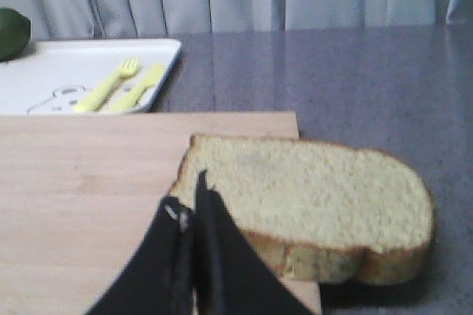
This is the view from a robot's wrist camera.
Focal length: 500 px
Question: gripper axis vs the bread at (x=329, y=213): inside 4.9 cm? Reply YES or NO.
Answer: NO

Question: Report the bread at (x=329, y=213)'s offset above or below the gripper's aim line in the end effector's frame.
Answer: The gripper should go 7.8 cm down.

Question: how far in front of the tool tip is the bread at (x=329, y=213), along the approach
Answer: The bread at (x=329, y=213): 12.6 cm.

